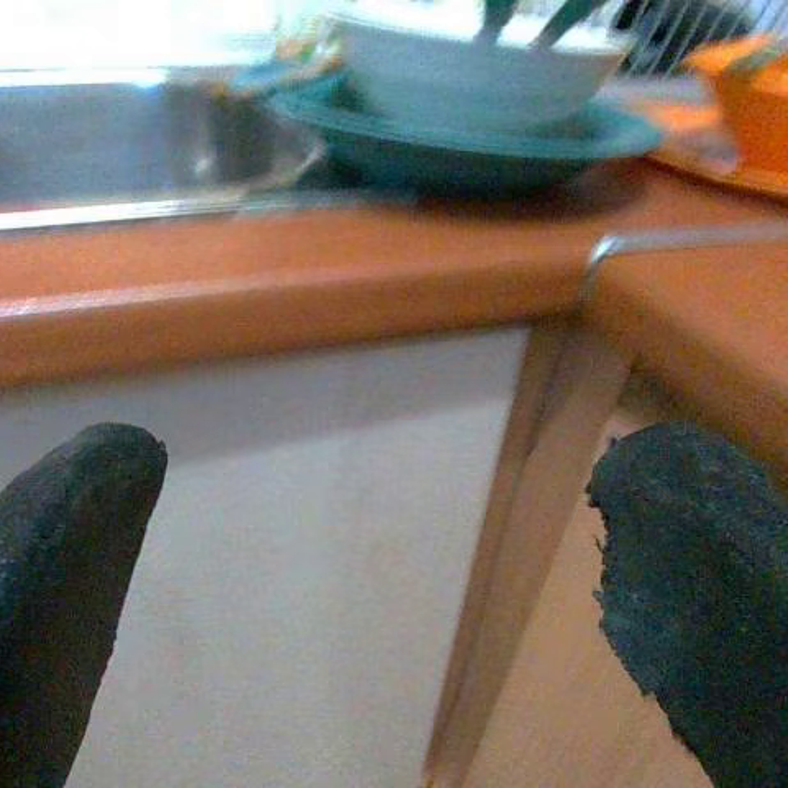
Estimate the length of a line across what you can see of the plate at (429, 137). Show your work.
Real span ≈ 14.9 cm
Edges: (308, 125), (623, 157)
Apparent span = √((623 − 308)² + (157 − 125)²) = 317 px
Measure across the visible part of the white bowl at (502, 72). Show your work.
Real span ≈ 13.3 cm
Edges: (344, 56), (600, 82)
Apparent span = √((600 − 344)² + (82 − 56)²) = 257 px
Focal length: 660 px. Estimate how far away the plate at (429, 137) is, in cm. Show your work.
Distance = focal length × real span / apparent span = 660 × 14.9 / 317 = 31.0 cm
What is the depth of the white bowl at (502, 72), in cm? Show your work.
Distance = focal length × real span / apparent span = 660 × 13.3 / 257 = 34.2 cm
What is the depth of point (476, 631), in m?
0.501
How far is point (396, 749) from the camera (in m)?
0.574
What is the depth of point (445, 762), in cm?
61.2
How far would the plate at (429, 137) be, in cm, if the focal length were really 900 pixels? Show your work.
Distance = focal length × real span / apparent span = 900 × 14.9 / 317 = 42.3 cm
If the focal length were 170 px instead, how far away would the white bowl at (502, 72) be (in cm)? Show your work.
Distance = focal length × real span / apparent span = 170 × 13.3 / 257 = 8.8 cm
